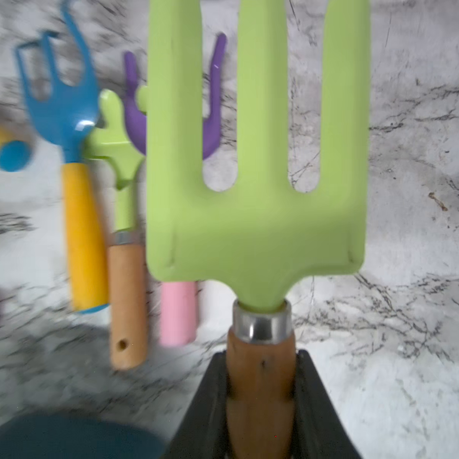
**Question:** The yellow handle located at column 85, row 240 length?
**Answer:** Approximately 10.1 cm

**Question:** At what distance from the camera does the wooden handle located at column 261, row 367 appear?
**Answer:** Approximately 6.8 cm

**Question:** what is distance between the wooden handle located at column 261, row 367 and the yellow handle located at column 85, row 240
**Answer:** Approximately 17.4 cm

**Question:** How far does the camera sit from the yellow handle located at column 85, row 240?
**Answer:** Approximately 18.5 cm

